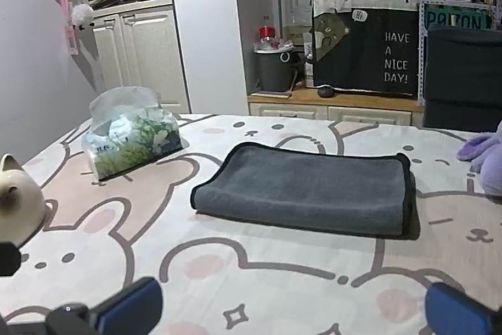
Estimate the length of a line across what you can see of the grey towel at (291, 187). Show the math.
Actual size ≈ 30.2 cm
Edges: (208, 181), (415, 197)
Size in the image = √((415 - 208)² + (197 - 181)²) = 208 px
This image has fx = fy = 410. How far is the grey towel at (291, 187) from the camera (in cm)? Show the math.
Distance from the camera = focal length · actual size / size in the image = 410 · 30.2 / 208 = 59.5 cm
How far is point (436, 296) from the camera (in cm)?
12.6
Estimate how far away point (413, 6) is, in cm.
194.8
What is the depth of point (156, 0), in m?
2.283
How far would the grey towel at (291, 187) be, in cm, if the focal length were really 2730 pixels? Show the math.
Distance from the camera = focal length · actual size / size in the image = 2730 · 30.2 / 208 = 396.4 cm
